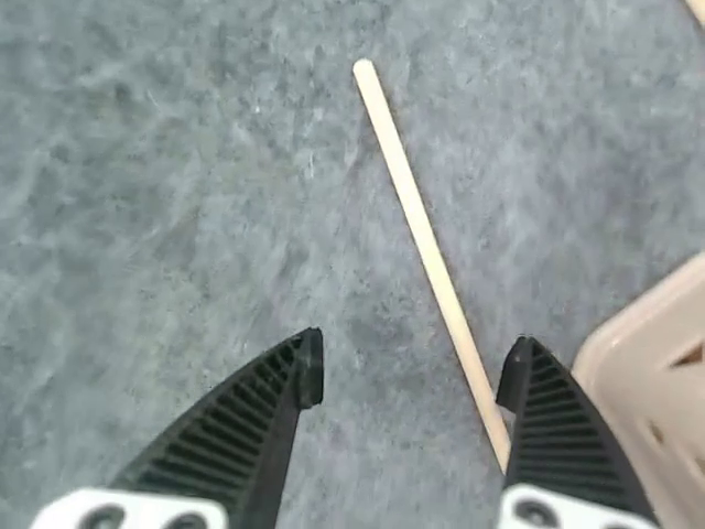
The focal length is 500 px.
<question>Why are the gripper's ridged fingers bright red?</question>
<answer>They aren't red; the ridged fingers are black.</answer>
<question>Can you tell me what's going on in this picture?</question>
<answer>A gripper with two dark fingers is over a mottled grey surface, with a thin pale wooden stick lying near its fingers and part of a pale pinkish container at the right edge.</answer>
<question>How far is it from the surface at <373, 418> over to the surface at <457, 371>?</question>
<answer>Around 29 millimetres</answer>
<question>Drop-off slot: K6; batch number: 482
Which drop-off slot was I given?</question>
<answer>The drop-off slot is K6.</answer>
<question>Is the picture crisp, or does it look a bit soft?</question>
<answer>It looks a bit soft, with fine details slightly blurred.</answer>
